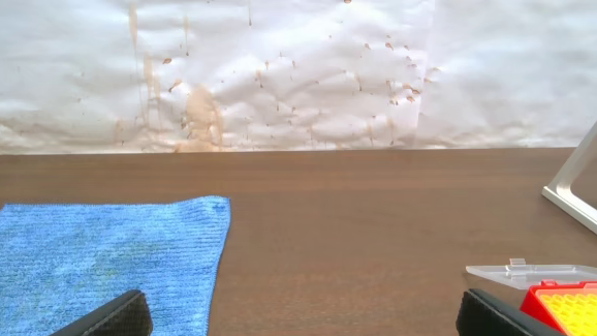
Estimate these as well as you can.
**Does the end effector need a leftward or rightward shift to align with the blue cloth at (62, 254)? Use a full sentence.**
The lateral correction needed for the blue cloth is to the left.

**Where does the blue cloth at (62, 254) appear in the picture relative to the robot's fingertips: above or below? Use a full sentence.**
In the picture, the blue cloth at (62, 254) is above the robot's fingertips.

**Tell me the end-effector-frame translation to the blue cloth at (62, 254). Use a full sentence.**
The hand-frame displacement from the fingertips to the blue cloth at (62, 254) is 269 millimetres left, 154 millimetres down and 205 millimetres forward.

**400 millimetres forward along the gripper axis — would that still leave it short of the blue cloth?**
no

